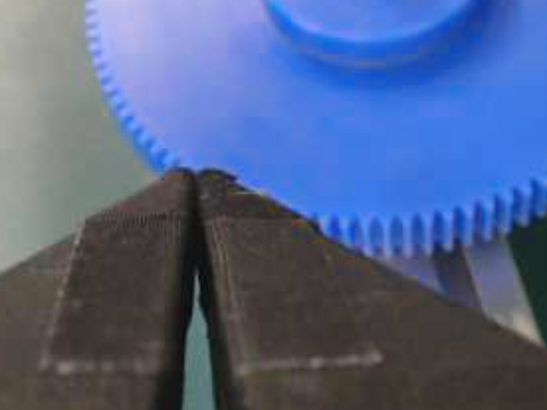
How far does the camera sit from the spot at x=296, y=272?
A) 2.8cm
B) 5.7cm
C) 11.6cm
C
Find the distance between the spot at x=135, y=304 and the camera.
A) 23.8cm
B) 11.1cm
B
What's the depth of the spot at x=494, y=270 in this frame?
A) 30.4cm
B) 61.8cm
A
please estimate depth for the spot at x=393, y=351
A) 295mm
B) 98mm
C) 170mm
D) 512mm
B
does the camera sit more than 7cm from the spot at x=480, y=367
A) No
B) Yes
B
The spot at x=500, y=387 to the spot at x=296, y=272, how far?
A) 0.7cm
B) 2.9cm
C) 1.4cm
B
